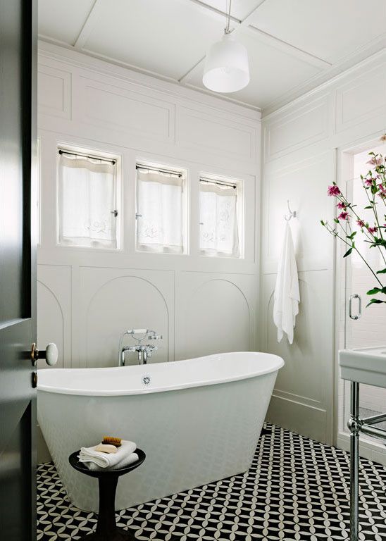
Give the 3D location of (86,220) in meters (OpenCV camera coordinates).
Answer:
(-0.82, -0.39, 3.24)

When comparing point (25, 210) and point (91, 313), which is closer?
point (25, 210)

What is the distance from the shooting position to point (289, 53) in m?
3.10

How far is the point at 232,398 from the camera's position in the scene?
2.59m

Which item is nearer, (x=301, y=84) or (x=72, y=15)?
(x=72, y=15)

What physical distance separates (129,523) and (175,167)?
2.64 metres

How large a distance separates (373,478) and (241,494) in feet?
2.95

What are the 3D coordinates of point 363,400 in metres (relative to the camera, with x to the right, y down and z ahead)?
(1.60, 1.22, 3.94)

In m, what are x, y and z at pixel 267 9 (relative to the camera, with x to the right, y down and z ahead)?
(0.47, -1.64, 2.63)

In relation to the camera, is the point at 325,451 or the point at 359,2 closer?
the point at 359,2

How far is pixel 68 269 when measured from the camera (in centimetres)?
306

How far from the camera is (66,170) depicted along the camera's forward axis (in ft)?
10.4

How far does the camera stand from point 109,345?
3.22m

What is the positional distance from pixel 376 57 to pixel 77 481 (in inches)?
132

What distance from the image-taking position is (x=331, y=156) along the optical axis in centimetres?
335

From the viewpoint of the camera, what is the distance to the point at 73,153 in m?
3.22

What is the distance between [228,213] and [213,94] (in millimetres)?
1076

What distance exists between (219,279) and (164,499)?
1906mm

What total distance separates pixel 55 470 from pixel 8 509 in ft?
7.42

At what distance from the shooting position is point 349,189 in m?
3.25

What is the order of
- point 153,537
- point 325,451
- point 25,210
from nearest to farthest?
point 25,210
point 153,537
point 325,451

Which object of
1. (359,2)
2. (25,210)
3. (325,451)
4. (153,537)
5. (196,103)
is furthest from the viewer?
(196,103)

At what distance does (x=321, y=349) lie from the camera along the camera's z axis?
3383 mm
